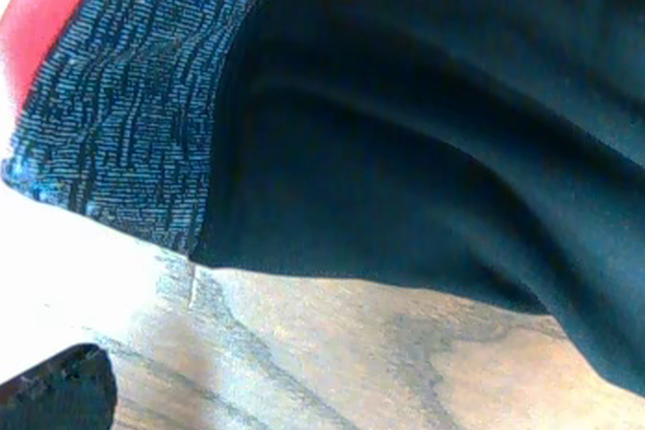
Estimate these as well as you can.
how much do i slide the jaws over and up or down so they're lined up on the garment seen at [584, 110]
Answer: right 2.2 inches and up 0.3 inches
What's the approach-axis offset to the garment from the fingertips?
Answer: roughly 3.6 inches
